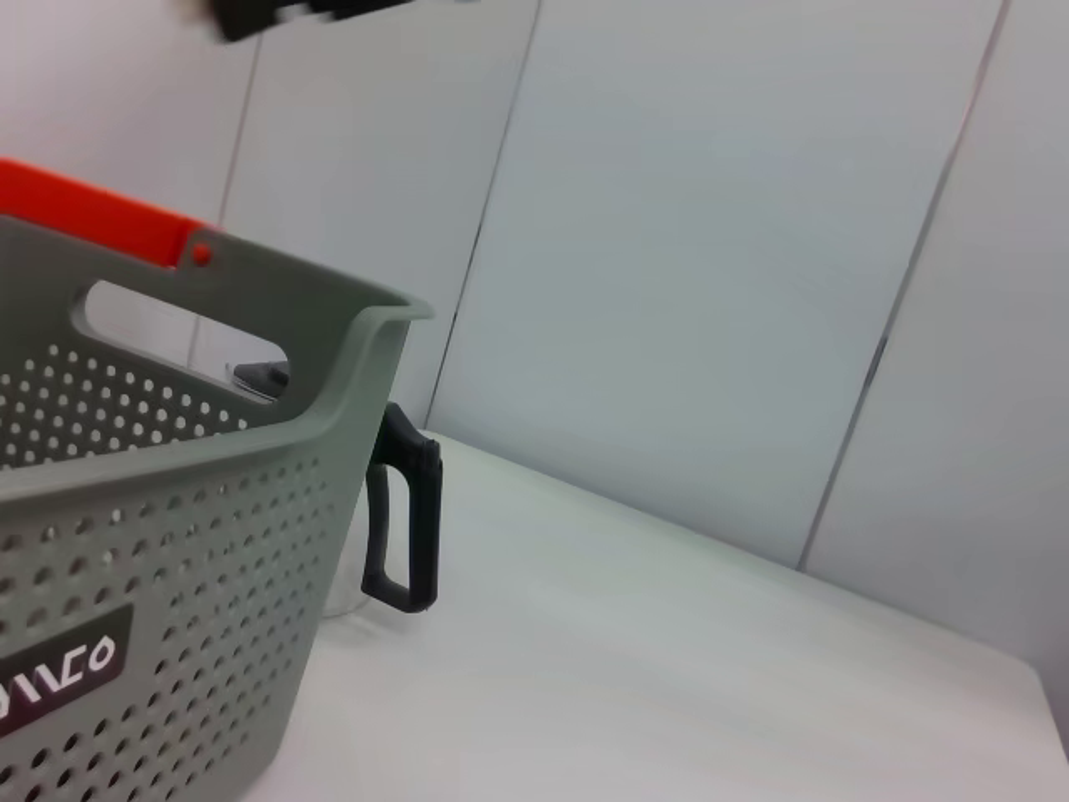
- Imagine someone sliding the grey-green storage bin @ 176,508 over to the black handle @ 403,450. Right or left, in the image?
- Right.
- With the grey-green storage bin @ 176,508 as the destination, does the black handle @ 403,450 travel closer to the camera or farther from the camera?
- Closer.
